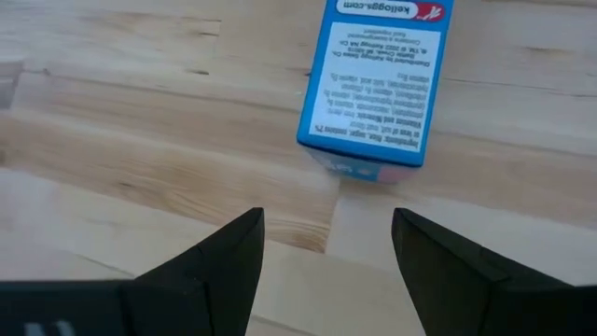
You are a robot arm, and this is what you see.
**Are the camera and the point at column 550, row 177 separated by more than 0.3 meters?**
Nope

**Range to the point at column 579, row 136?**
0.15 meters

**Say which is more distant from the camera: the point at column 400, row 109 or the point at column 116, row 219.**
The point at column 116, row 219

**Find the depth of the point at column 423, row 183.**
0.17 meters

